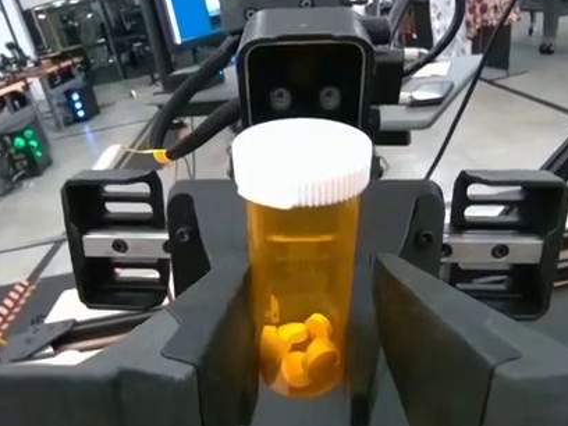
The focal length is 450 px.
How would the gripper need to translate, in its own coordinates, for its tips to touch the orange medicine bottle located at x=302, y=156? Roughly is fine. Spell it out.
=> Zero centimetres left / three centimetres up / one centimetre back
